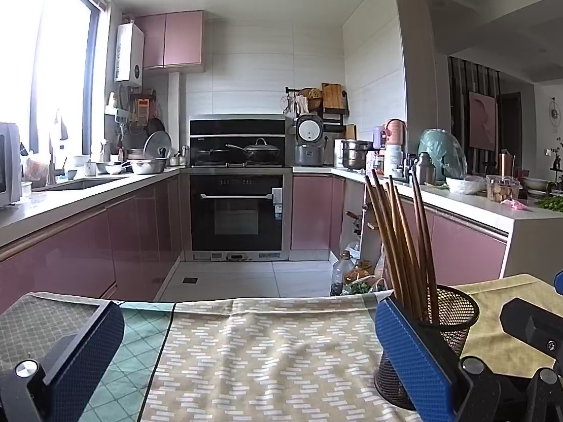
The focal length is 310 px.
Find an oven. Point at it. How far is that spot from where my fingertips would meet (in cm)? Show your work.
Where the fingertips would meet: at (248, 294), depth ≈ 13.1 cm
Oven: at (241, 209), depth ≈ 256.2 cm
Ahead = object depth - fingertip depth = 256.2 - 13.1 = 243.1 cm
Right of the fingertips ≈ -6.0 cm
Down from the fingertips ≈ -6.4 cm
Distance = √(ahead² + right² + down²) = √(243.1² + (-6.0)² + (-6.4)²) = 243.3 cm
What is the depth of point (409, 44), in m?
1.65
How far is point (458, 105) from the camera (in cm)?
295.8
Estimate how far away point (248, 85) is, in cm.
287.8
